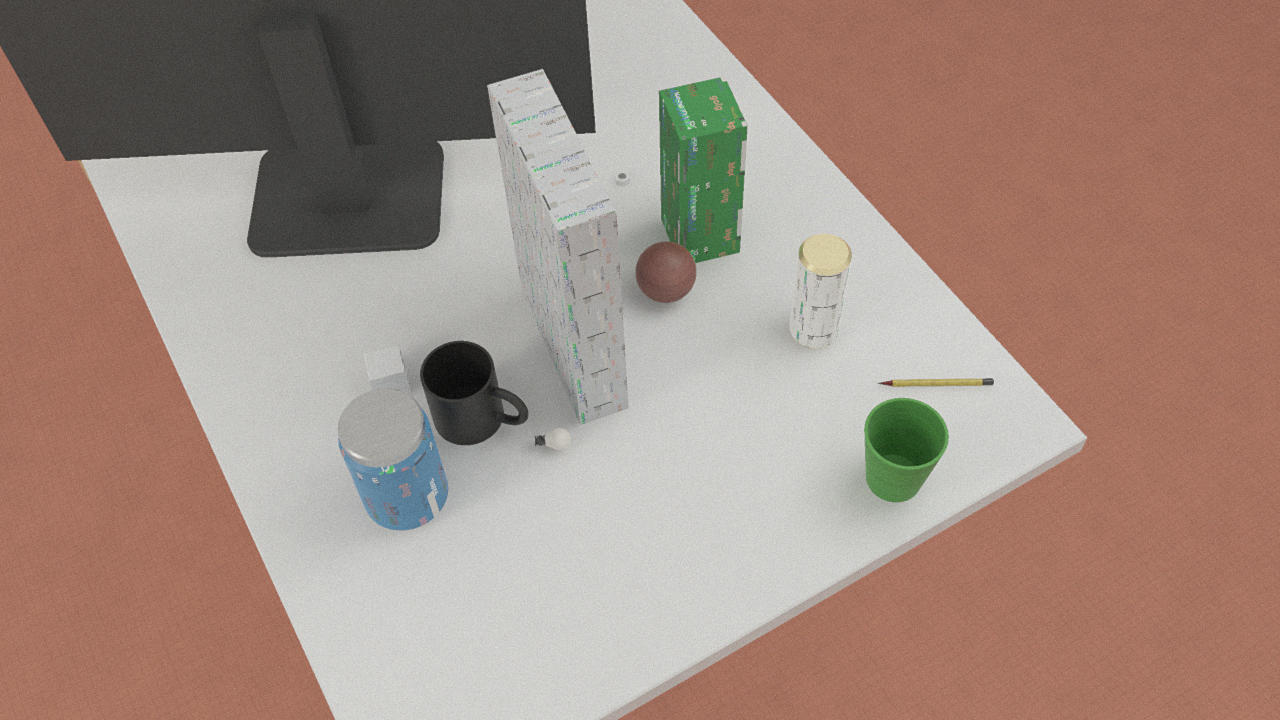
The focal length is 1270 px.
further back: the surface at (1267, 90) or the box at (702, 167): surface at (1267, 90)
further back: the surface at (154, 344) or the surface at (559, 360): surface at (154, 344)
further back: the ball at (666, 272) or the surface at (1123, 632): surface at (1123, 632)
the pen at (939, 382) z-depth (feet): 4.3
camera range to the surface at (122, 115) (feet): 4.5
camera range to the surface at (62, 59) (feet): 4.3
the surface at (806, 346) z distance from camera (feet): 4.4
